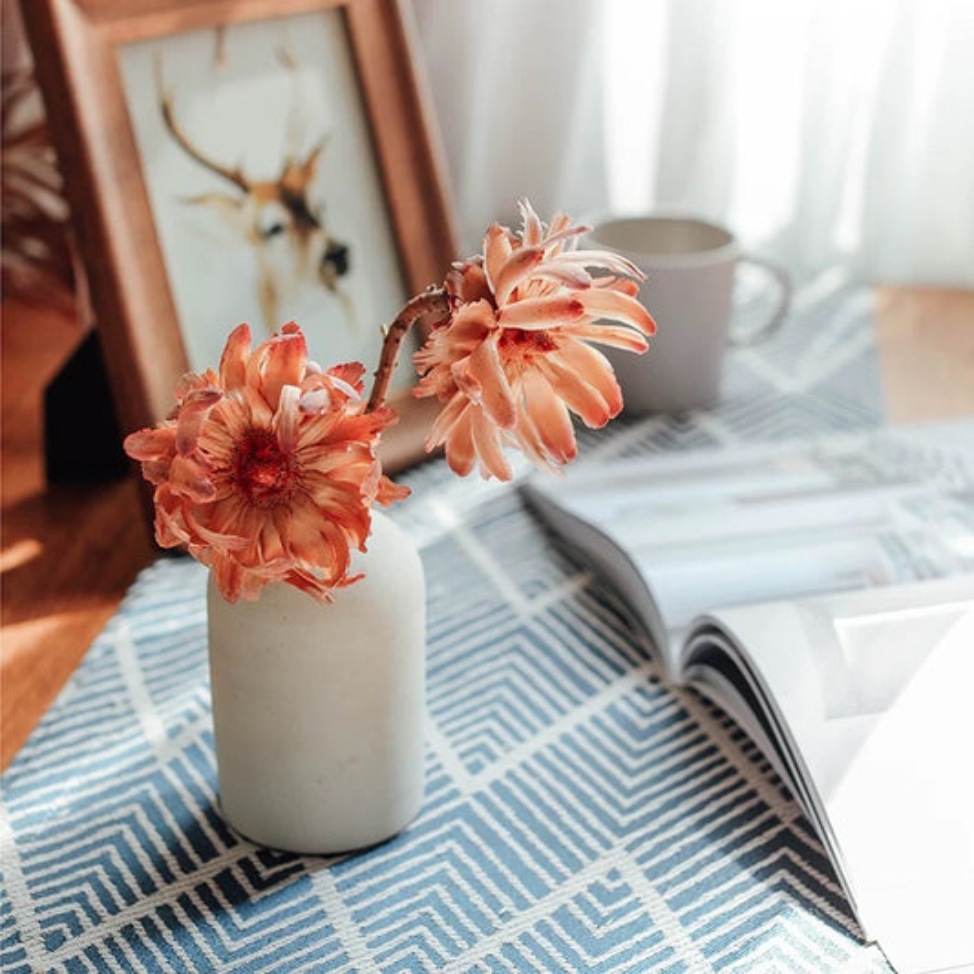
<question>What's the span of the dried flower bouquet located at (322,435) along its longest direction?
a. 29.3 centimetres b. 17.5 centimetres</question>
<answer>b. 17.5 centimetres</answer>
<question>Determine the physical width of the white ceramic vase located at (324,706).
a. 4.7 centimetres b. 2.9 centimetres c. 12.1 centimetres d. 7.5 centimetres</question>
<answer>d. 7.5 centimetres</answer>
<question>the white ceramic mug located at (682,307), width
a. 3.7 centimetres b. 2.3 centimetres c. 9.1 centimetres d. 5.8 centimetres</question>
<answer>c. 9.1 centimetres</answer>
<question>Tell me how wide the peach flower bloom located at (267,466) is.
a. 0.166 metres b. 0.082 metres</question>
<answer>b. 0.082 metres</answer>
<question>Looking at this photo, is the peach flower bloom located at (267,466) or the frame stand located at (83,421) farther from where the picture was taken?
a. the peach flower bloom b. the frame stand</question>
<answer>b. the frame stand</answer>
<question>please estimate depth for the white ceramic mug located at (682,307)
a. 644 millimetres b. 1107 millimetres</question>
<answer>b. 1107 millimetres</answer>
